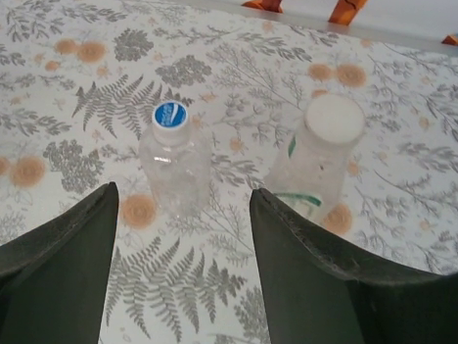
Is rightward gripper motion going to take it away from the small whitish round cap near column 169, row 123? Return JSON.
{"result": true}
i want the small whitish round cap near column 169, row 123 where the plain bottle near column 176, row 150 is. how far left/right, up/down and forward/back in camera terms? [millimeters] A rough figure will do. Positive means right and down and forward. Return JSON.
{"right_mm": 5, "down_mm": 21, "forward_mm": 21}
